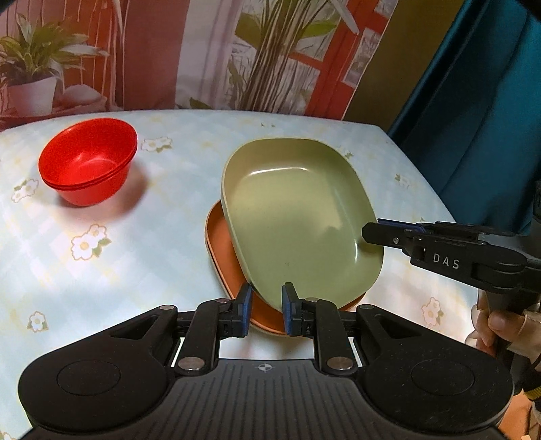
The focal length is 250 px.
| true distance the spot at column 189, row 343 to the spot at column 142, row 49 | 0.503m |
| the spot at column 189, row 34 to the spot at column 172, row 61 dist | 0.066m |
| spatial distance the spot at column 324, row 245 to the spot at column 142, row 261 | 0.171m |
| range to the spot at column 189, row 343 | 0.070m |
| deeper object, the spot at column 142, row 261 vs the spot at column 123, row 93 | the spot at column 123, row 93 |
| camera-to-spot at column 324, row 245 distance | 0.216m |
| range to the spot at column 189, row 34 | 0.346m |
